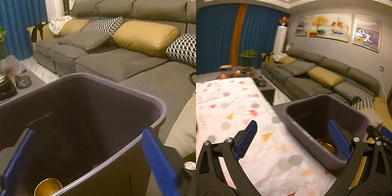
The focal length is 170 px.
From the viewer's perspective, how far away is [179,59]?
1197 millimetres

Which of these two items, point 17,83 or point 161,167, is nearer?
point 161,167

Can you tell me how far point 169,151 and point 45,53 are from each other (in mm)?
2257

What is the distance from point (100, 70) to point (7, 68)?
0.734 m

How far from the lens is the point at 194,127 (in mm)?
355

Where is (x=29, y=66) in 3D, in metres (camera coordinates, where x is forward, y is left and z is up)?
(2.756, 1.155, 0.535)

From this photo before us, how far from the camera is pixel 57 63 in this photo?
6.535 feet

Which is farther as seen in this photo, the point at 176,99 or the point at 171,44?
the point at 171,44

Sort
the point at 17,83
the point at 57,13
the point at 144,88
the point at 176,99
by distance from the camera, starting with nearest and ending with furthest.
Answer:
the point at 176,99, the point at 144,88, the point at 17,83, the point at 57,13

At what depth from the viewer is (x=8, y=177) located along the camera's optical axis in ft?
0.207

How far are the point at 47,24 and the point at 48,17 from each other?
2.010ft

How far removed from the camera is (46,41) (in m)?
2.343

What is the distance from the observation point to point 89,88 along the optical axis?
0.335m

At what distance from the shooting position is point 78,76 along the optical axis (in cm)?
34.6

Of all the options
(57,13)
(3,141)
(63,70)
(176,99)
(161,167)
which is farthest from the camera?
(57,13)

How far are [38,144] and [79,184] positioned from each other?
23.9 cm

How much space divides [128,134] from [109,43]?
1.610 metres

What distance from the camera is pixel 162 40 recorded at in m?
1.302

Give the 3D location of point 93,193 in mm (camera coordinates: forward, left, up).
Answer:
(148, 4, -91)

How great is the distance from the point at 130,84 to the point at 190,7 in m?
0.986

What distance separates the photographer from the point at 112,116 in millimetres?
307

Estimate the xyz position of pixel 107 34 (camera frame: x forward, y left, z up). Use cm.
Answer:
(173.5, -10.7, 66.4)

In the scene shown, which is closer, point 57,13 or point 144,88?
point 144,88
